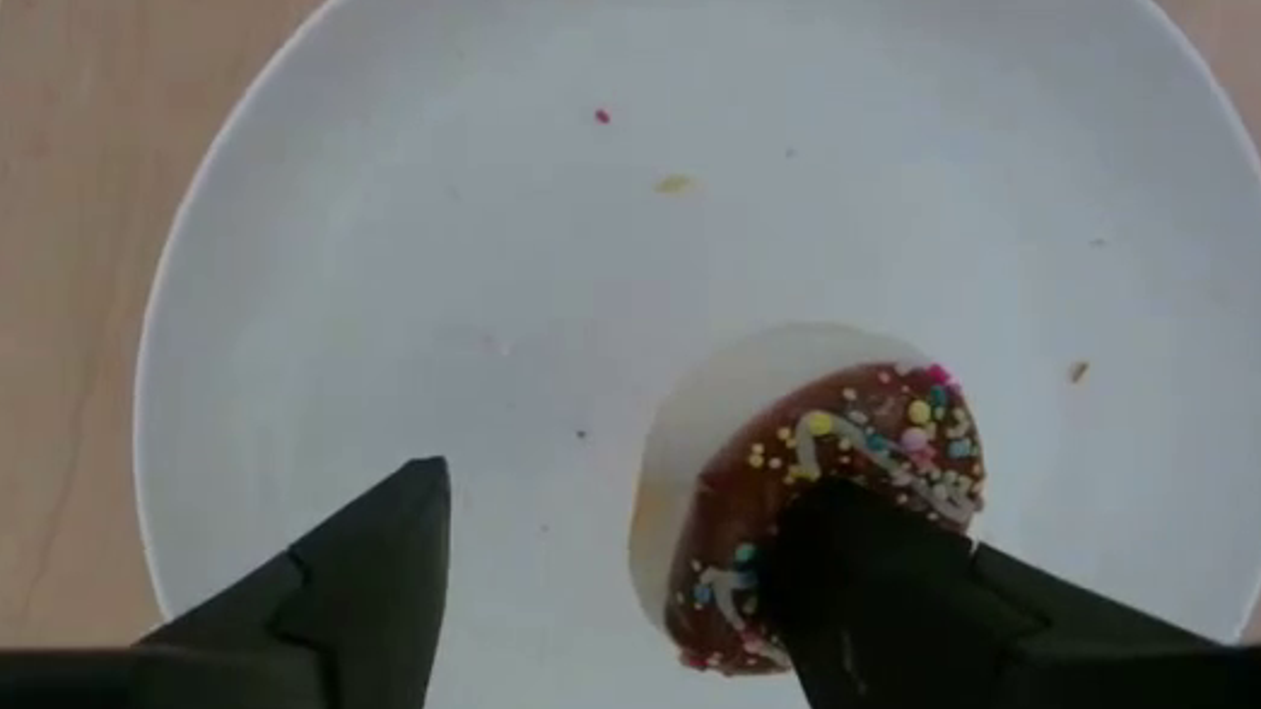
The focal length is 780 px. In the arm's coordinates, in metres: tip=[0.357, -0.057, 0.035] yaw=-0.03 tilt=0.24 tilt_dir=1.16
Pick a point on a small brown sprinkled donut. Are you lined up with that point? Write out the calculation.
Small brown sprinkled donut: at (770, 466)
Where the gripper would land: (560, 414)
Error right in the picture ~ 0.018 m
Error up in the picture ~ 0.005 m (measured in the arm's xy plane; from this camera angle, the point appears below the landing spot)
Picture right, in the arm's axes = (cos(yaw), sin(yaw)) = (cos(-0.03), sin(-0.03)) = (1.000, -0.030)
Picture up, in the arm's axes = (-sin(yaw), cos(yaw)) = (0.030, 1.000)
Move = error right * picture right + error up * picture up = 0.018 * (1.000, -0.030) + 0.005 * (0.030, 1.000) = (0.018, 0.004) m
Target = tip + move = (0.357, -0.057) + (0.018, 0.004) = (0.375, -0.053) m
Length of the move = sqrt(0.018**2 + 0.004**2) = 0.018 m
Lined up (within 0.02 m)? 0.018 < 0.02, so yes
